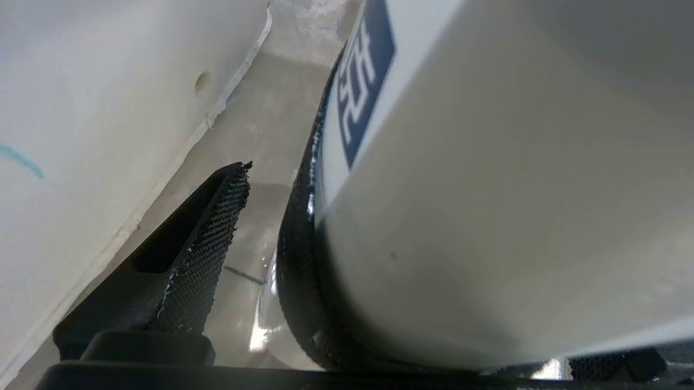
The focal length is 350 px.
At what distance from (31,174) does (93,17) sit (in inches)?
2.69

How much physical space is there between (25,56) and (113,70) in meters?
0.038

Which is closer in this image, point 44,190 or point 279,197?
point 44,190

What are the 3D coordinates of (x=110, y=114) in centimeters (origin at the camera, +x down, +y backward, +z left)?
(-3.9, -16.5, 11.4)

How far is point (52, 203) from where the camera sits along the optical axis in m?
0.155

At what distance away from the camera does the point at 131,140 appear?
185mm

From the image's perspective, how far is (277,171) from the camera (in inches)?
9.90

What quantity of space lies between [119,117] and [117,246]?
0.081m

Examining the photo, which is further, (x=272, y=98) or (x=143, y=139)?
(x=272, y=98)

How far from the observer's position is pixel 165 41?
181 millimetres

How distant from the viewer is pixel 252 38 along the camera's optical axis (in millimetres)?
281

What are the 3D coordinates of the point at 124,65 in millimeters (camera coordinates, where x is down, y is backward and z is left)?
(-62, -163, 105)

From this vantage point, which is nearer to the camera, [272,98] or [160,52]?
[160,52]

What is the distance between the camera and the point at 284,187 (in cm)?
24.9

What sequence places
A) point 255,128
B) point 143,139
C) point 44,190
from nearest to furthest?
point 44,190
point 143,139
point 255,128

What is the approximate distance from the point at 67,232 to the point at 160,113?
0.255 ft

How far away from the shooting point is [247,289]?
0.706 feet

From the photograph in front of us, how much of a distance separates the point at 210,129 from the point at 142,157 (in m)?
0.061

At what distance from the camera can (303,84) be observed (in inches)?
11.34

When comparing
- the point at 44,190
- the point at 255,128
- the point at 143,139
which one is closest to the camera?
the point at 44,190

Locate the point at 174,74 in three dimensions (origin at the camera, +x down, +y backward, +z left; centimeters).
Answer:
(-7.0, -19.8, 9.9)

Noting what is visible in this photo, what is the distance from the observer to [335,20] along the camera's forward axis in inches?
12.95

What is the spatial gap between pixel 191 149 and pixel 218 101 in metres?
0.043
